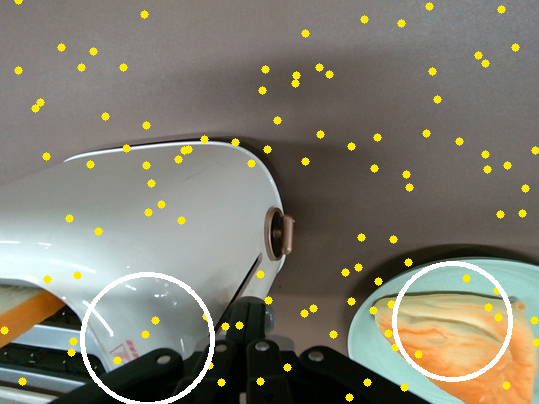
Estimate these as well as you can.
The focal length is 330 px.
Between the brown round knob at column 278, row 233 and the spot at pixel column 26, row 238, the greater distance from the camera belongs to the brown round knob at column 278, row 233.
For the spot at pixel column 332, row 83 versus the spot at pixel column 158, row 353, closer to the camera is the spot at pixel column 158, row 353.
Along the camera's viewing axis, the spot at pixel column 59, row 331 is 16.6cm out.
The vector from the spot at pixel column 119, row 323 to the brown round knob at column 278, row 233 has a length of 12.3cm.
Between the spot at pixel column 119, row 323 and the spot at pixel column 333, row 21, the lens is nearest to the spot at pixel column 119, row 323.
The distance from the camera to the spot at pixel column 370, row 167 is 24.3cm.
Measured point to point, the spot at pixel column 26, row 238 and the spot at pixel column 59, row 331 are 5.8cm apart.
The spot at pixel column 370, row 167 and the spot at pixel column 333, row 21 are 10.3cm apart.
